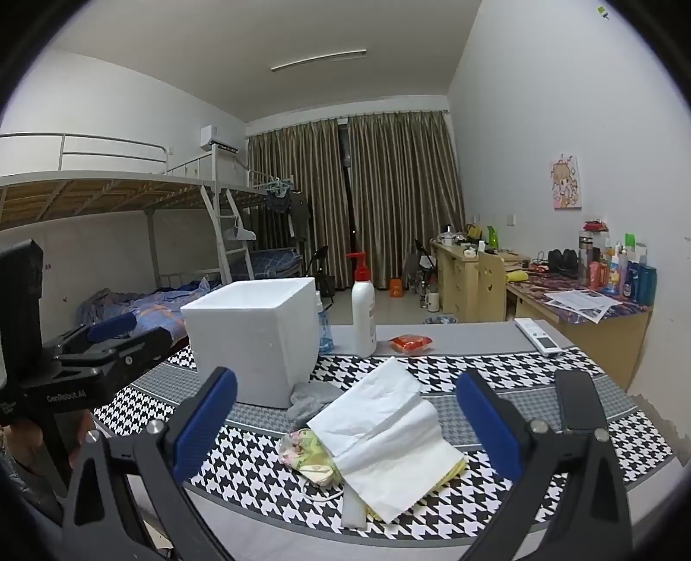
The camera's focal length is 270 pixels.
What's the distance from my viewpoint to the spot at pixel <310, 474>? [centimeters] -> 22.7 centimeters.
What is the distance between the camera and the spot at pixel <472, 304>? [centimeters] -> I'd say 176.9 centimeters.
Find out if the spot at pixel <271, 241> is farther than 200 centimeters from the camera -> yes
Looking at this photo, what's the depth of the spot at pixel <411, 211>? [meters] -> Around 3.620 meters.
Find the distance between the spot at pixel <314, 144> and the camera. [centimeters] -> About 358.7 centimeters.
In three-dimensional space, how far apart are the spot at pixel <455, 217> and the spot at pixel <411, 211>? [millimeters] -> My estimate is 655 millimeters.
